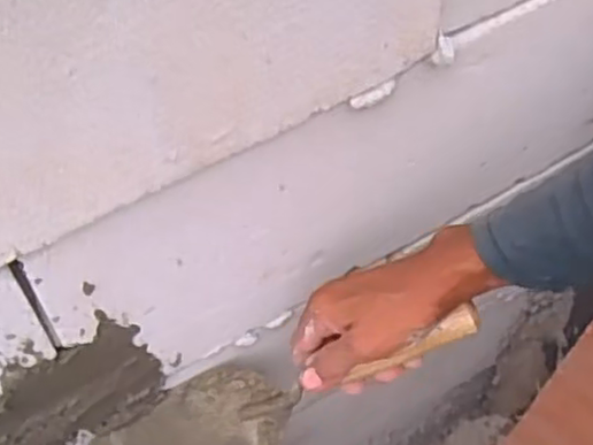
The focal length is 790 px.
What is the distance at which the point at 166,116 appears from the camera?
42.9cm

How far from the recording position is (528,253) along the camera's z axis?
1.610 feet

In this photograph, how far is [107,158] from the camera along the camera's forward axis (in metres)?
0.425

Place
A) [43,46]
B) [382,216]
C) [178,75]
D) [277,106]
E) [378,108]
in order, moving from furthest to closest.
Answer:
[382,216]
[378,108]
[277,106]
[178,75]
[43,46]

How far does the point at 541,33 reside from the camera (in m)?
0.588

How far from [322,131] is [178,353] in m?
0.210

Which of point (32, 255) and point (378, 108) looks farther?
point (378, 108)

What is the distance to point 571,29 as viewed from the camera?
1.982 feet

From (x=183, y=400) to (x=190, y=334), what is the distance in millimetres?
66

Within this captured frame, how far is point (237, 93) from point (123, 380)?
250mm

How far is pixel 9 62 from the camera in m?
0.355

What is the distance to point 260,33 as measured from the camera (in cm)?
42.9

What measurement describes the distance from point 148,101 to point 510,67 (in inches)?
11.63

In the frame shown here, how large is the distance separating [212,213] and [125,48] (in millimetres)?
149

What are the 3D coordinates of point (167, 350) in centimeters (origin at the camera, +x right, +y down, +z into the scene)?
(-9.8, 9.6, 58.4)

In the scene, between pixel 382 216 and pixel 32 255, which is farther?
pixel 382 216

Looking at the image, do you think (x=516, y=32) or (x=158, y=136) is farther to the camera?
(x=516, y=32)

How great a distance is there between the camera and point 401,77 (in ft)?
1.710

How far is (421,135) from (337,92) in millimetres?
112

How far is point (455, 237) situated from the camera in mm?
529

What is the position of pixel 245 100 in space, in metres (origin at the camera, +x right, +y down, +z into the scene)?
(-0.030, -0.069, 0.455)

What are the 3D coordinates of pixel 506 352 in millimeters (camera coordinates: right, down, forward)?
(272, 170, 1027)

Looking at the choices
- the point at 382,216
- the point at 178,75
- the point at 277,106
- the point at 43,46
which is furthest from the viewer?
the point at 382,216
